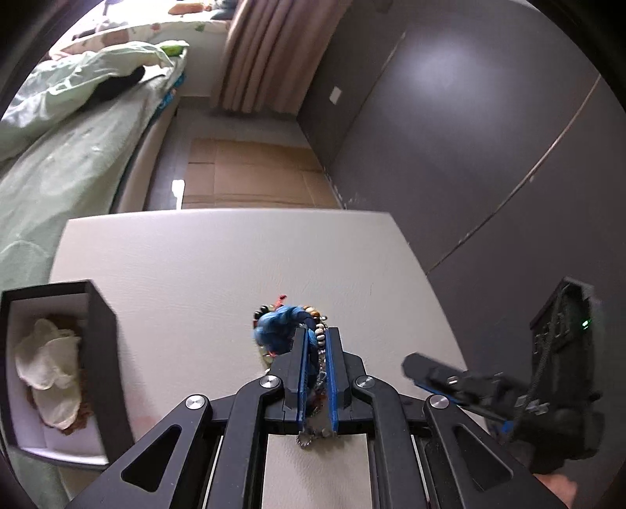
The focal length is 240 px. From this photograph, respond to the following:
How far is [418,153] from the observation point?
2.140ft

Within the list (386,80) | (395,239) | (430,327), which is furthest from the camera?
(386,80)

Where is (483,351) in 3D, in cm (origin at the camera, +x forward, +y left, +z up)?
(49.7, -44.6, -20.9)

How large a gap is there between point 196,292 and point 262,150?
1.130 m

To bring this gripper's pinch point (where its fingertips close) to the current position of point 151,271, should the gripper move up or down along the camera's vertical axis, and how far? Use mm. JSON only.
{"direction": "up", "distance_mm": 35}

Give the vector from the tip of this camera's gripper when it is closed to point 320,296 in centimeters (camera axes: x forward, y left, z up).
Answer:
(9.7, -0.6, 1.2)

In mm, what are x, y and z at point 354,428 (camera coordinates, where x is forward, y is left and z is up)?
(68, -13, -52)

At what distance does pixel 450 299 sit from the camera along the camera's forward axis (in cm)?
60.2

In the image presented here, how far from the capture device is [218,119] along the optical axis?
1.153 m

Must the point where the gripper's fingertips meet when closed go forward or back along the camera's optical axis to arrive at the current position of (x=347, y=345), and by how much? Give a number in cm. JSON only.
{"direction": "forward", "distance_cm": 7.9}

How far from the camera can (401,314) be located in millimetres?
250

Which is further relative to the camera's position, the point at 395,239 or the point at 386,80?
the point at 386,80

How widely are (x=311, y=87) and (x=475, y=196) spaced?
1289mm

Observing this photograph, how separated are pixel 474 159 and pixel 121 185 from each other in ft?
2.848

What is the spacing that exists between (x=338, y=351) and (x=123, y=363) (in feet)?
0.523

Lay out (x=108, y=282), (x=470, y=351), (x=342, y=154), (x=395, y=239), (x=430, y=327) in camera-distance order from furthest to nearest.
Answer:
(x=342, y=154) → (x=470, y=351) → (x=395, y=239) → (x=430, y=327) → (x=108, y=282)

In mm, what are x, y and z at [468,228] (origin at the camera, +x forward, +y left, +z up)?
(538, -406, 118)

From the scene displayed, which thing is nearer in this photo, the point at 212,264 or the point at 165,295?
the point at 165,295

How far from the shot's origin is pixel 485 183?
0.471 metres

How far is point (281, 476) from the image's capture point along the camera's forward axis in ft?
0.419

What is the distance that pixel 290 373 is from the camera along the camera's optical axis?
0.085 meters

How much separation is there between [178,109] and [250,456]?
1.738 m

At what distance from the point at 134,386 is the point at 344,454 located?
0.170 meters

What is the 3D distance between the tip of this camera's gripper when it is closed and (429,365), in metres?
0.073

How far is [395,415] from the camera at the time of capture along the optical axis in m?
0.061

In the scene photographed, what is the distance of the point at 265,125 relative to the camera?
127.5cm

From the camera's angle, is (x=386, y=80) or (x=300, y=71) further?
(x=300, y=71)
